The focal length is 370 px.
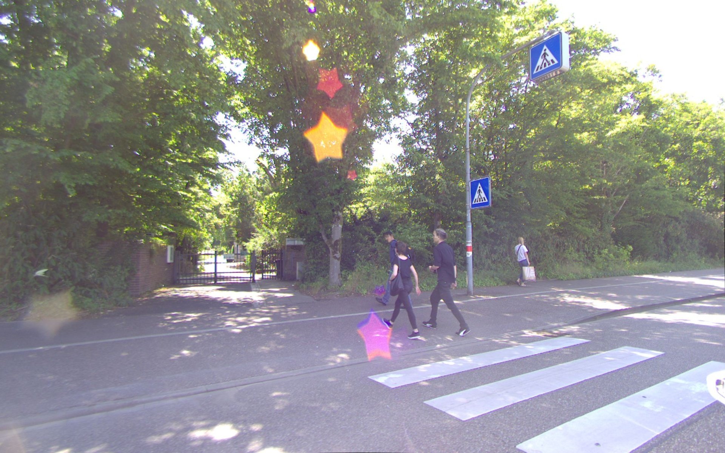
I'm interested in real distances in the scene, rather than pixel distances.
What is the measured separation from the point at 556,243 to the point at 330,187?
43.3ft

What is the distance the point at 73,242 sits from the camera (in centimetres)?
888

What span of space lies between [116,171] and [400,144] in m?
6.54

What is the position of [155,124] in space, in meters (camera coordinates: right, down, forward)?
(-5.74, -2.75, 10.15)

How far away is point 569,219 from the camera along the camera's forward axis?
1816 cm

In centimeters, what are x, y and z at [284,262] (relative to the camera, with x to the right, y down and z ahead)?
(-362, 141, 1657)

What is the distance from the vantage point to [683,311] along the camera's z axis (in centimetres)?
835

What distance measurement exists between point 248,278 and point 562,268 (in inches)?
528

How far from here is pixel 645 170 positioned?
80.1 feet

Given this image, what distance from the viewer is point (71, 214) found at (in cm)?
809

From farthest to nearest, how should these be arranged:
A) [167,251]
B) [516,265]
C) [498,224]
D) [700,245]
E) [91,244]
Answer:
[700,245]
[498,224]
[167,251]
[516,265]
[91,244]

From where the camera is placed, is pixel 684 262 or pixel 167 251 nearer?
pixel 167 251

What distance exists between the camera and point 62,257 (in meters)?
7.98

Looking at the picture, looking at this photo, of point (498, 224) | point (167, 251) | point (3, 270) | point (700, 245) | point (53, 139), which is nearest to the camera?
point (3, 270)

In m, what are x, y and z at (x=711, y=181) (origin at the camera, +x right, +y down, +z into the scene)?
(23.90, -3.20, 25.63)

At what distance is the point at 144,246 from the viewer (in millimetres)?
11140

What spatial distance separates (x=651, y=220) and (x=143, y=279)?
27.5m

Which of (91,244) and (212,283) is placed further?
(212,283)

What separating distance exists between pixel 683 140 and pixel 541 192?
18.7m

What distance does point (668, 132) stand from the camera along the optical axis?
26128 mm

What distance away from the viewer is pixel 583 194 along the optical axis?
2061 cm

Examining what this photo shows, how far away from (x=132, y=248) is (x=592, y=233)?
66.3 ft

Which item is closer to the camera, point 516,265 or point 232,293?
point 232,293
